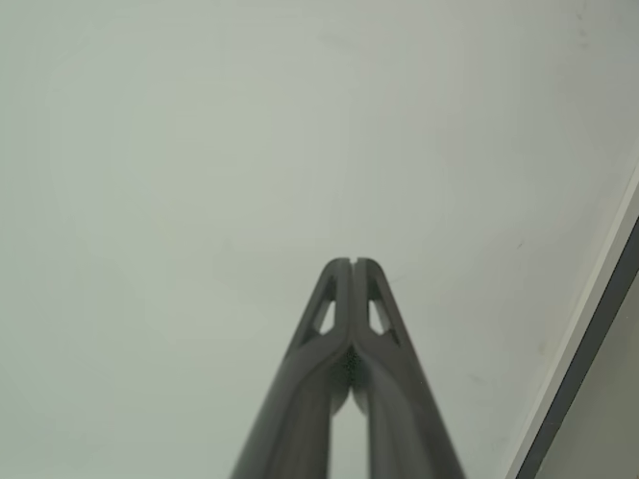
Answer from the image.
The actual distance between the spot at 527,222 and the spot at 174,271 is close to 20 inches.
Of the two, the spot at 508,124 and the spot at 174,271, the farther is the spot at 174,271.
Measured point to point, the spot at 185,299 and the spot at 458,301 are 16 inches apart.
